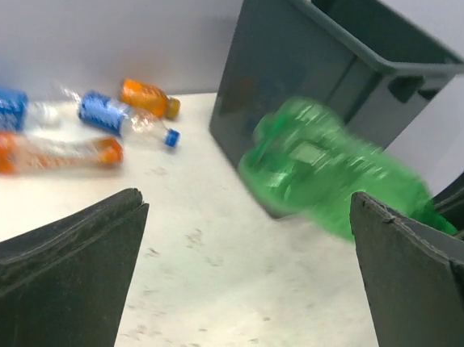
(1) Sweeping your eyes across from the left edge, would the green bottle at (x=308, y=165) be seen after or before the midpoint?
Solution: After.
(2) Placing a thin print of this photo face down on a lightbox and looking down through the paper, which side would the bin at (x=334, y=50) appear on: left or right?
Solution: Left.
